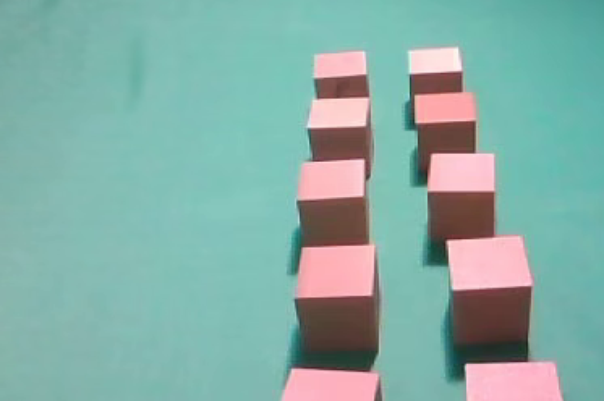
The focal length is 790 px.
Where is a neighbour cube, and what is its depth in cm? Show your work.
Pixel: (337, 290)
Opposite edges: (336, 246), (336, 350)
Size in pixels = 350 - 246 = 104 px
True size ~ 4.1 cm
Depth = focal length * true size / size in pixels = 790 * 4.1 / 104 = 31.1 cm
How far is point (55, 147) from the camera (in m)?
0.455
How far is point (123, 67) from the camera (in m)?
0.539
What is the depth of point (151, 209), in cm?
39.9
